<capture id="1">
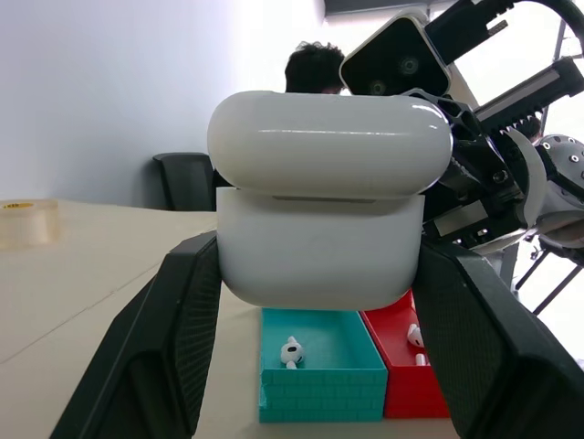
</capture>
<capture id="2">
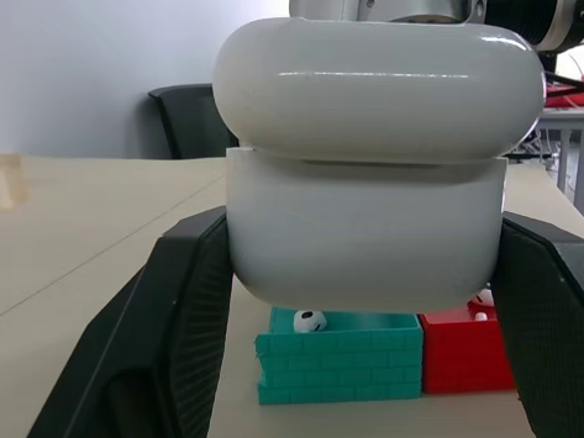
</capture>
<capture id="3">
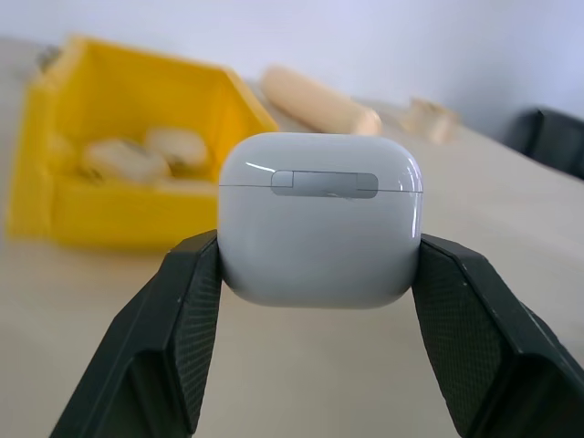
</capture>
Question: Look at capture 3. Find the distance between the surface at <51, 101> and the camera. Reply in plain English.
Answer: About 0.175 m.

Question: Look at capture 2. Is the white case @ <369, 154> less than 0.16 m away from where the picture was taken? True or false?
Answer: True.

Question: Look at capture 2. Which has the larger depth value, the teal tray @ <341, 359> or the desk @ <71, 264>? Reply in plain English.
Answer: The desk sits farther back.

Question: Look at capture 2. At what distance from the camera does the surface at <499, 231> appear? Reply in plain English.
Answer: That's 0.086 m.

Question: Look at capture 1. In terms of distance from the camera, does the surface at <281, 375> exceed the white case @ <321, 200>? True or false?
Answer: True.

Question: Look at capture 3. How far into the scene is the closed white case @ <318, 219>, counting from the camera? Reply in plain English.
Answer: About 0.085 m.

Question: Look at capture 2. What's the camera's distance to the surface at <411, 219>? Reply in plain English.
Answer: Roughly 0.082 m.

